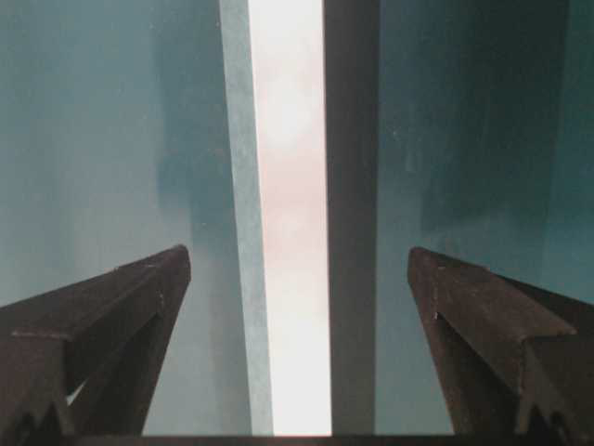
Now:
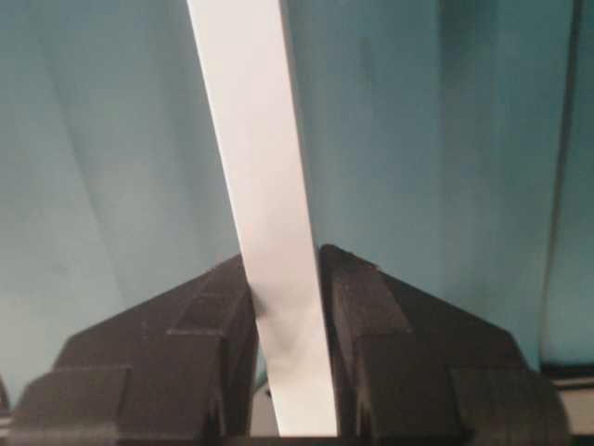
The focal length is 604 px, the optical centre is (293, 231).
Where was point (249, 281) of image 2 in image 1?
moved
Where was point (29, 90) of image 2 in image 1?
out of view
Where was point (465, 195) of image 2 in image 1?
out of view
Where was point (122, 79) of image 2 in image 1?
out of view
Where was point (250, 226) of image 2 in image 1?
moved
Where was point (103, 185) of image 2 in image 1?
out of view
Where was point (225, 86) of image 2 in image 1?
moved
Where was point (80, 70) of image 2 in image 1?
out of view
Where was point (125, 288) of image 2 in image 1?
out of view
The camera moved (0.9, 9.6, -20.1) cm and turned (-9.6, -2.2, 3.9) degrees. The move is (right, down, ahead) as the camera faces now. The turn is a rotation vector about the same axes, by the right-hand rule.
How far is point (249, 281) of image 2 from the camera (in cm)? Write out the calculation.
Same point in image 1: it moved, so can't triangulate
Estimated depth ≈ 12.6 cm
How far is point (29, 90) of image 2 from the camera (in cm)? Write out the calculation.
Same point in image 1: out of view, so can't triangulate
Estimated depth ≈ 39.8 cm
